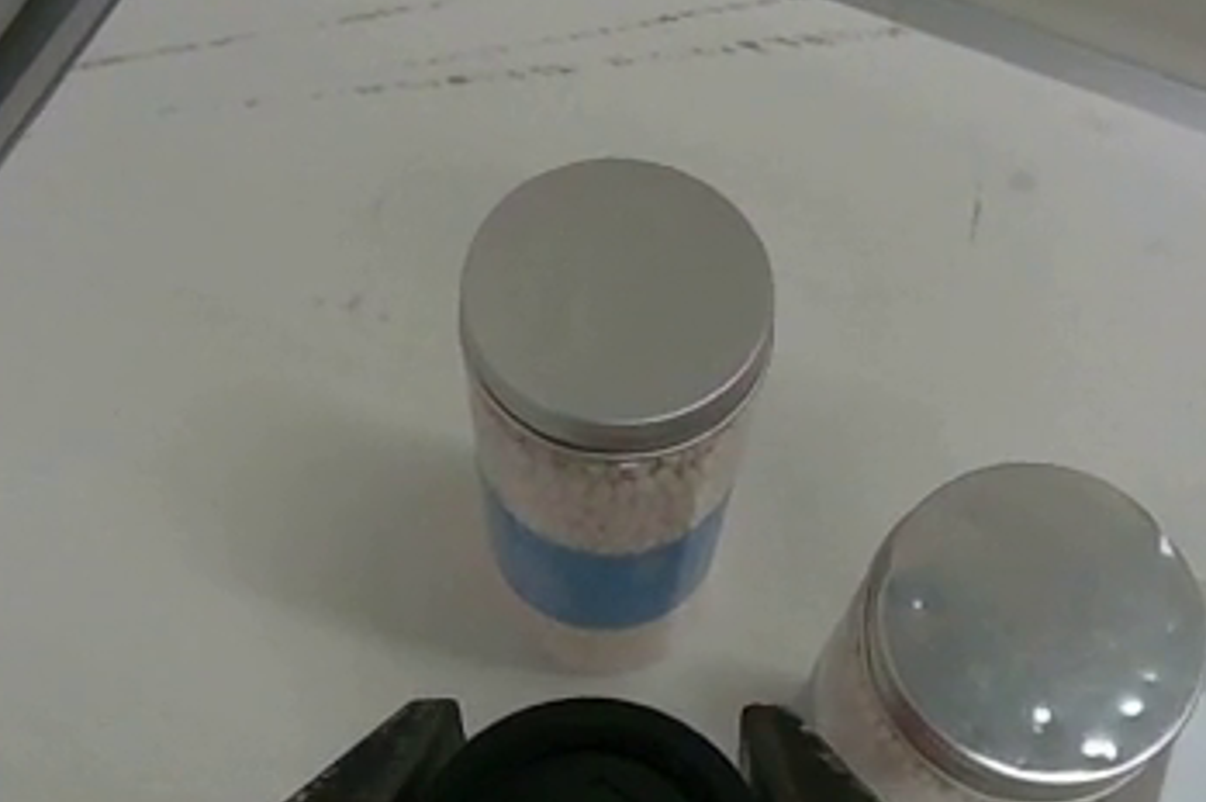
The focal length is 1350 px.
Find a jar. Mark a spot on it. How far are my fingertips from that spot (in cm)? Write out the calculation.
Where the fingertips would meet: pixel (598, 737), depth: about 14.9 cm
Jar: pixel (616, 281), depth: about 24.5 cm
Forward = object depth - fingertip depth = 24.5 - 14.9 = 9.6 cm
Right of the fingertips: about 0.0 cm
Down from the fingertips: about -7.2 cm
Straight-line distance = sqrt(forward^2 + right^2 + down^2) = sqrt(9.6^2 + 0.0^2 + (-7.2)^2) = 12.0 cm
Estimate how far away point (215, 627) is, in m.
0.374
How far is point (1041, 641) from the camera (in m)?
0.224
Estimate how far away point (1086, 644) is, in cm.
22.4
